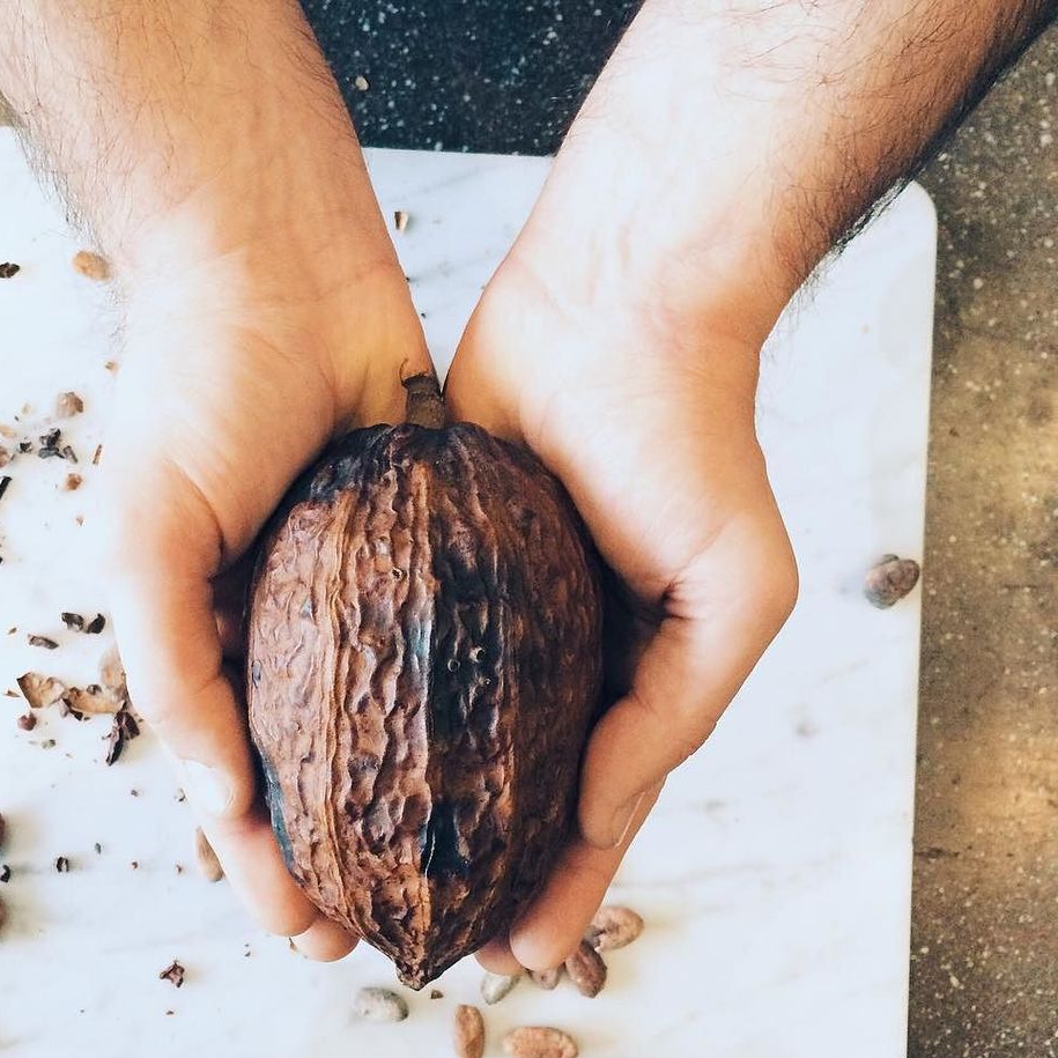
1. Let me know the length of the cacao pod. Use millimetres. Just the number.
143
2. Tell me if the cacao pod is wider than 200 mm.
no
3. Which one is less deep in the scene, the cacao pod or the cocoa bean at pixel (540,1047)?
cacao pod
